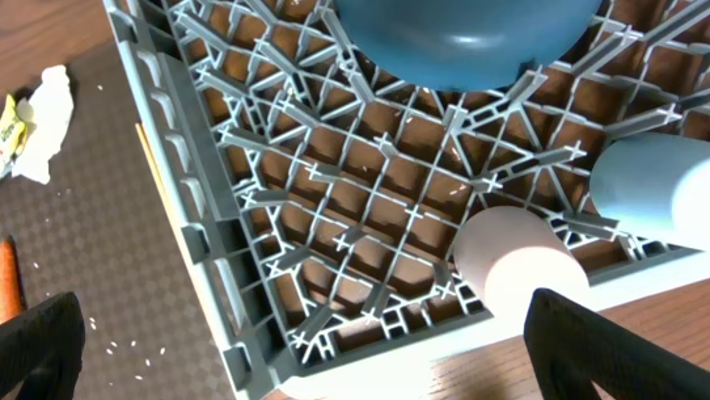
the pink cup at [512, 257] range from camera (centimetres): 25.2
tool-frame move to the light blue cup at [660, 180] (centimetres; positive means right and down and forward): (20.2, 3.4, 14.8)
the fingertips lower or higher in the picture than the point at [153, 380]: higher
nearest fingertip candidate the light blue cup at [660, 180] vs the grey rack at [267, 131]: light blue cup
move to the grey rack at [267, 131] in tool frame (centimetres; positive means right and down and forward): (-4.0, 5.9, 30.1)
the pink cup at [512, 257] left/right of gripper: right
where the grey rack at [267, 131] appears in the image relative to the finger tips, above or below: above
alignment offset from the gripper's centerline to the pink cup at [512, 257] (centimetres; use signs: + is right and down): (12.0, 8.0)
